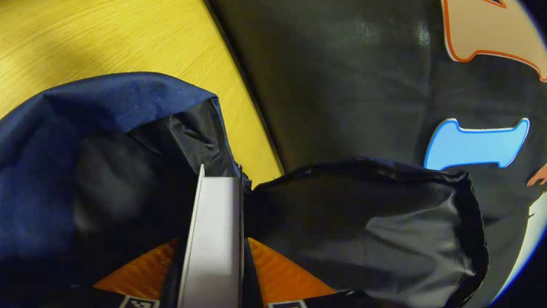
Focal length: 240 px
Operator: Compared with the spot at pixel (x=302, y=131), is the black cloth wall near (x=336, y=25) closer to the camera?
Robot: yes
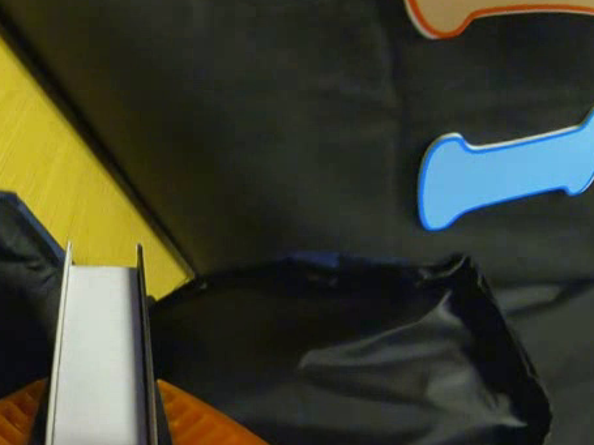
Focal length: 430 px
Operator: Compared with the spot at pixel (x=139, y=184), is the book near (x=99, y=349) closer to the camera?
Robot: yes
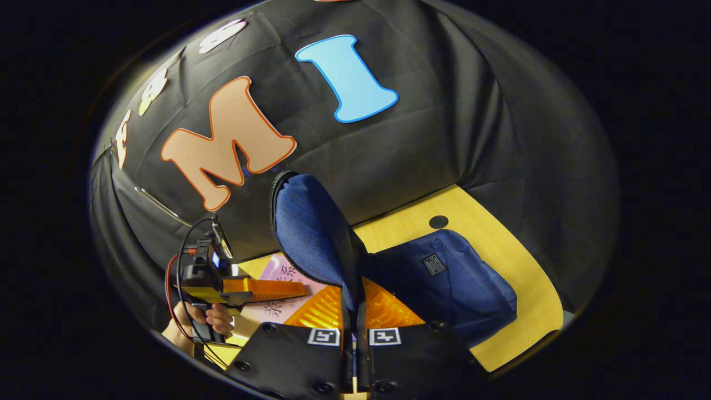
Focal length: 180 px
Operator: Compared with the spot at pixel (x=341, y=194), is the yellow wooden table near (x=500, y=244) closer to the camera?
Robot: yes
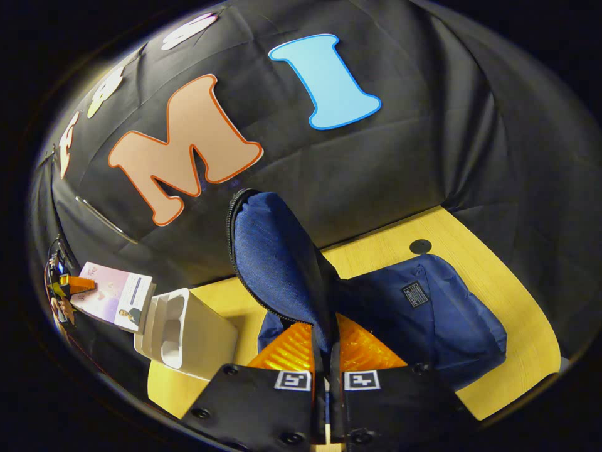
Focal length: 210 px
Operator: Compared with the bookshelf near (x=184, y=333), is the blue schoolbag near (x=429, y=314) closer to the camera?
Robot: yes
